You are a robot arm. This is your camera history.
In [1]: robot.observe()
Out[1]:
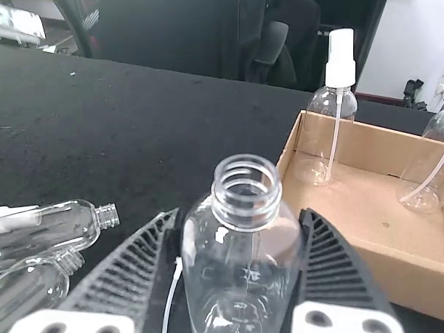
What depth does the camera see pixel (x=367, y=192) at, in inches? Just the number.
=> 12.6
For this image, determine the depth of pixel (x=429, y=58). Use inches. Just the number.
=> 49.2
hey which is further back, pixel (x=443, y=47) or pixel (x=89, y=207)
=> pixel (x=443, y=47)
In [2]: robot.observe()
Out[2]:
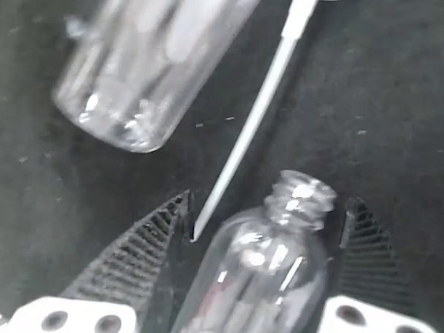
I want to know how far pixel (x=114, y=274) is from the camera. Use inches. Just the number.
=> 3.5
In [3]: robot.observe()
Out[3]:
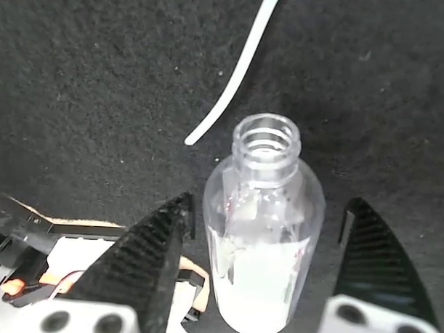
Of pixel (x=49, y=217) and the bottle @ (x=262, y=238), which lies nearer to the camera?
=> bottle @ (x=262, y=238)
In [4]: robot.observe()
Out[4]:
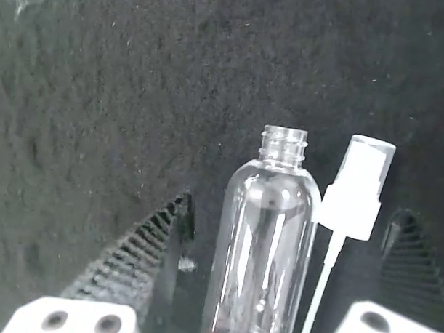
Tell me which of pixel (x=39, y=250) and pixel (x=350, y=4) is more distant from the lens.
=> pixel (x=39, y=250)
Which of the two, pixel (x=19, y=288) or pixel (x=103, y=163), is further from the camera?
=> pixel (x=19, y=288)
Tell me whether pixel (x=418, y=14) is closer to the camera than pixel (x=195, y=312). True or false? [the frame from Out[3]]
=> True.
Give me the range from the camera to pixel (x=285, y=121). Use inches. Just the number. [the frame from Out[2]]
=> 5.1
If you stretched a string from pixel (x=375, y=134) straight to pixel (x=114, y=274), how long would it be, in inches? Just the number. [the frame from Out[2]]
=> 4.0
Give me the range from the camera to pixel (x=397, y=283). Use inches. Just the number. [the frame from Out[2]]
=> 3.4
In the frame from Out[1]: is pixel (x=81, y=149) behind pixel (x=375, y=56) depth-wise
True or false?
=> False.
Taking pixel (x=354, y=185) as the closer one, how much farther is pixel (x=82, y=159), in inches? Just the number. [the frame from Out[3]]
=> 1.1
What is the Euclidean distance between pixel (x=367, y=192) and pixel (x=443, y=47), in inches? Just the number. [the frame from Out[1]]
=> 47.2
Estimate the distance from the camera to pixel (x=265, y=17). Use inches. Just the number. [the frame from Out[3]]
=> 3.6
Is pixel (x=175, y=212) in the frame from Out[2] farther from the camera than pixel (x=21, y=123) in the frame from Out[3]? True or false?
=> False.
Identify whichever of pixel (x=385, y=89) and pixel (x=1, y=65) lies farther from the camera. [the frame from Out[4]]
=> pixel (x=1, y=65)
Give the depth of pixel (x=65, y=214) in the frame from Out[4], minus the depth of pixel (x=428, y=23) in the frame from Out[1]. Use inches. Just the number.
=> -38.2
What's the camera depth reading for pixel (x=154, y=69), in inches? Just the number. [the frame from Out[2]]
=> 5.1
